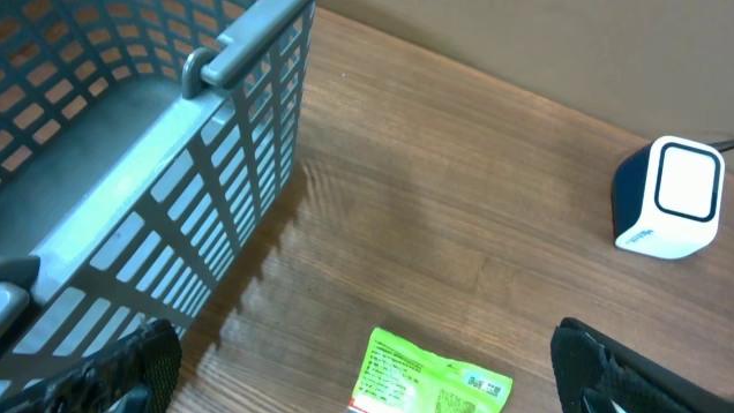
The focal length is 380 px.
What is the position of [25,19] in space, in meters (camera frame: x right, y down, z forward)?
(-0.288, -0.159, 0.315)

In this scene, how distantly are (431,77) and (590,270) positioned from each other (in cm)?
33.2

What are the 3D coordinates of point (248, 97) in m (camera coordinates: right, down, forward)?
(-0.065, -0.060, 0.206)

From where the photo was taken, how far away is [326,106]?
0.499 meters

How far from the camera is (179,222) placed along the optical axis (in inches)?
7.88

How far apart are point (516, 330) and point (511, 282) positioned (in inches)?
2.10

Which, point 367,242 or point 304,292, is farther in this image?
point 367,242

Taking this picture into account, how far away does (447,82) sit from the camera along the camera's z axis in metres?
0.545

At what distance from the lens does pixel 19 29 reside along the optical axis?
31.4 centimetres

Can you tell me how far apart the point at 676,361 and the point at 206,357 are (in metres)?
0.500

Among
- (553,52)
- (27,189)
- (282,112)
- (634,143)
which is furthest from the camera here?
(634,143)

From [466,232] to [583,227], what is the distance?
6.13 inches

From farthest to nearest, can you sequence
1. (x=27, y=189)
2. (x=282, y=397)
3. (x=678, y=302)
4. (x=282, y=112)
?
(x=678, y=302) > (x=27, y=189) > (x=282, y=397) > (x=282, y=112)

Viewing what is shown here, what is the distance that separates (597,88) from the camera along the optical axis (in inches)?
20.29

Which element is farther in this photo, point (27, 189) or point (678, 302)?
point (678, 302)

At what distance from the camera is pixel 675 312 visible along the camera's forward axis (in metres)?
0.435

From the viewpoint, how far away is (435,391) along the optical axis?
34.1cm

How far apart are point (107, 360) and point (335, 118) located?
445mm

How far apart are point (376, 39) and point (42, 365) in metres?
0.542

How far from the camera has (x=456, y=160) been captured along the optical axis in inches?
19.18

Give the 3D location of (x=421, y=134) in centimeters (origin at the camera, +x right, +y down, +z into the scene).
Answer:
(7.3, -9.6, 49.9)

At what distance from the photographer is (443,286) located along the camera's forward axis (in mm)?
412

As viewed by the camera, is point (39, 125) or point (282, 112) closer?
point (282, 112)
